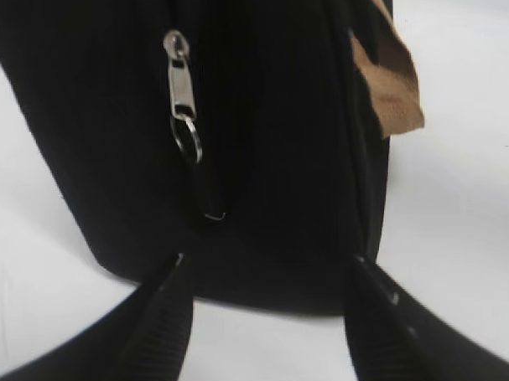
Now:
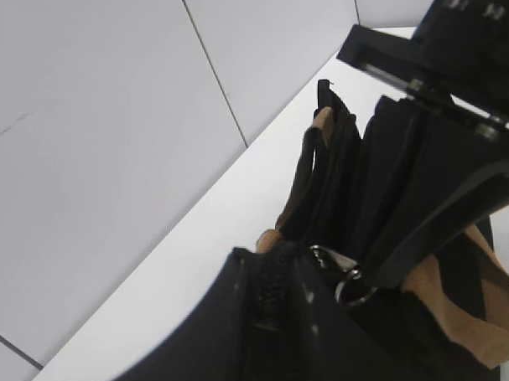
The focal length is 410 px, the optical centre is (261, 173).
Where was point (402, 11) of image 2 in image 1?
out of view
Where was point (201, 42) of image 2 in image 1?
out of view
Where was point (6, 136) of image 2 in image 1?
out of view
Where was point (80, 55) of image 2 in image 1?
out of view
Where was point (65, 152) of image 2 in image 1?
out of view
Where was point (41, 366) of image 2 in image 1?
out of view
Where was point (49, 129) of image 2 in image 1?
out of view
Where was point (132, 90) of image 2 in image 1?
out of view
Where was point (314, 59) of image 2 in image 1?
out of view
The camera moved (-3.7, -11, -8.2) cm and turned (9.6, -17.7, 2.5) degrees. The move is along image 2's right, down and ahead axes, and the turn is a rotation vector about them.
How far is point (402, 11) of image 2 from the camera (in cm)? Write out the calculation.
Same point in image 1: out of view, so can't triangulate
Estimated depth ≈ 68.1 cm
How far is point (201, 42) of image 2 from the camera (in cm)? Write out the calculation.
Same point in image 1: out of view, so can't triangulate
Estimated depth ≈ 49.1 cm
